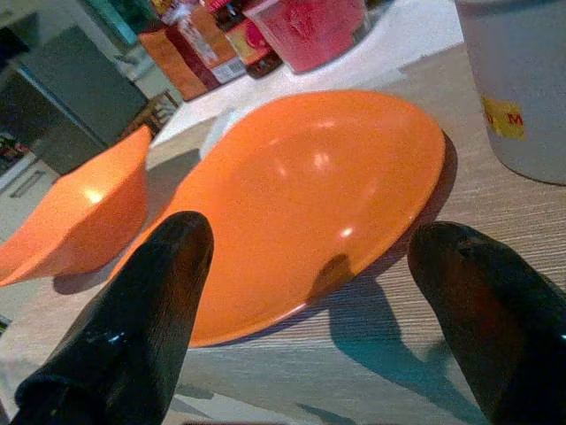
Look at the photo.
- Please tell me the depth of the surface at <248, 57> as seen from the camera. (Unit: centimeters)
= 43.8
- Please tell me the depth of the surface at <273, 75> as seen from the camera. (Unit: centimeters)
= 43.5
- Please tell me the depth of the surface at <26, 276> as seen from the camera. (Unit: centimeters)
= 26.5
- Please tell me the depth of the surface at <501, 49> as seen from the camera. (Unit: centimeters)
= 10.4
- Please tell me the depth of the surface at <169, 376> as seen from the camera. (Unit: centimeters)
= 7.0
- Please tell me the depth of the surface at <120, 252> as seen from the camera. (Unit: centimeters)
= 31.7
